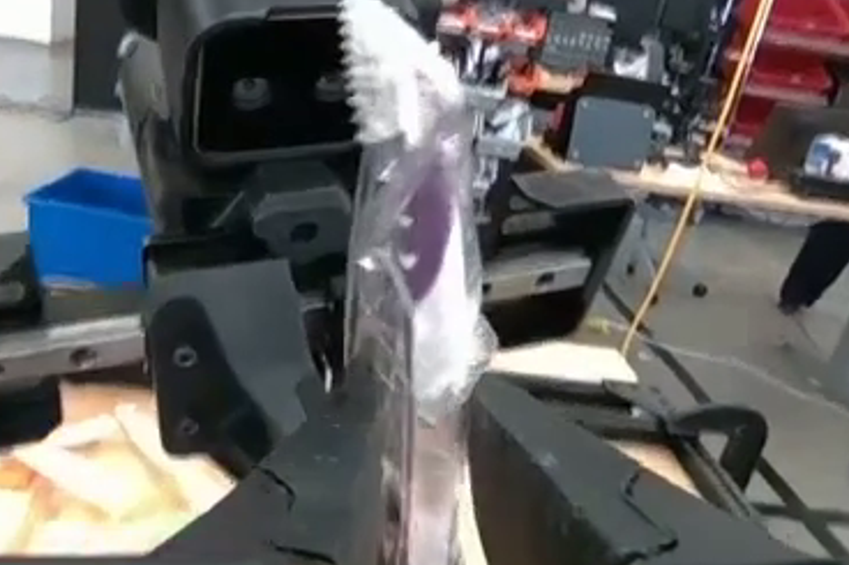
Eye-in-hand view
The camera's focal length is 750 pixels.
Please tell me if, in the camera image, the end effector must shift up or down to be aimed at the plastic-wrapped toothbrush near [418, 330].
up
